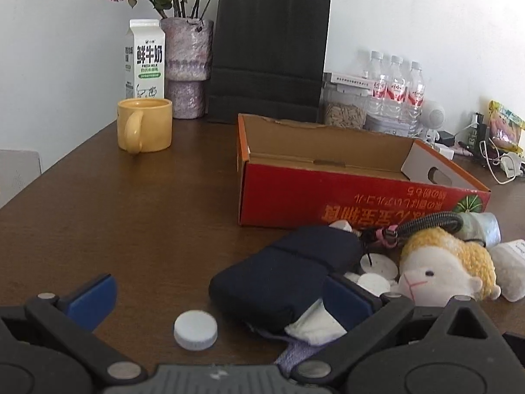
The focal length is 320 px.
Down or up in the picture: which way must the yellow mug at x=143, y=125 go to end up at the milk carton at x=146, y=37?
up
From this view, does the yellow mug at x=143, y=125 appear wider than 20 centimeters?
nope
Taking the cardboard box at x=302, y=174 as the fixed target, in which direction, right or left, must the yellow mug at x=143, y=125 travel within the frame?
right
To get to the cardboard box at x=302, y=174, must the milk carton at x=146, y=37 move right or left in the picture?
right
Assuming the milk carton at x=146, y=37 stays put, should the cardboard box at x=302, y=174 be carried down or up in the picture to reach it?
up
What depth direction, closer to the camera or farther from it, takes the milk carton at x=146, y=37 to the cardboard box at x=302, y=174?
closer
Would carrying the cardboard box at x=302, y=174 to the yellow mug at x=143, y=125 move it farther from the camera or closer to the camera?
farther
